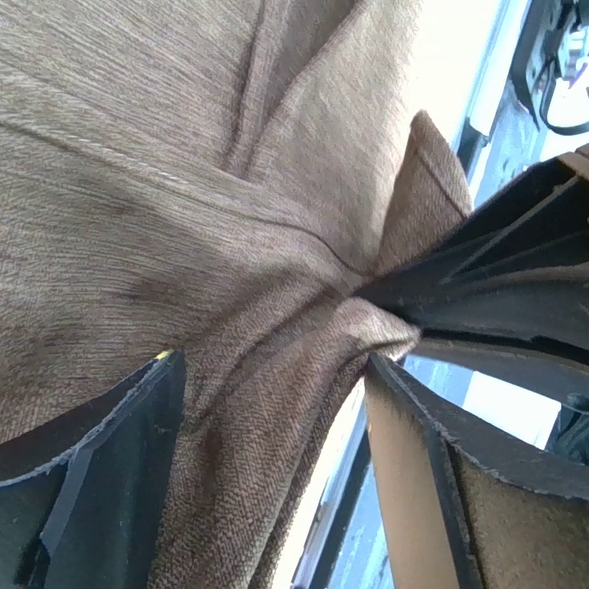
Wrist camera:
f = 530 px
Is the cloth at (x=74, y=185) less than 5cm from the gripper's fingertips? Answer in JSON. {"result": false}
